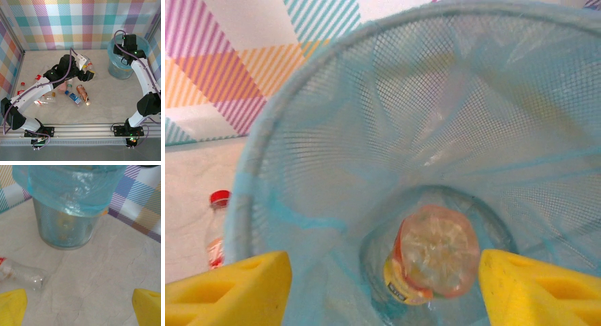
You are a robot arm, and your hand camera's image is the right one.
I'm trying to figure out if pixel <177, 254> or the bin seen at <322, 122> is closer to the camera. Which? The bin seen at <322, 122>
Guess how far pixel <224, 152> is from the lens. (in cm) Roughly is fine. ~48 cm
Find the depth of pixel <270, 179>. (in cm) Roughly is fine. ~14 cm
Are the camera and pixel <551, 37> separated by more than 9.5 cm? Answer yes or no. Yes
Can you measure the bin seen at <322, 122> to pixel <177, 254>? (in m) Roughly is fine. ~0.38 m
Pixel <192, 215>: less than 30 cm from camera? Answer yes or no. No
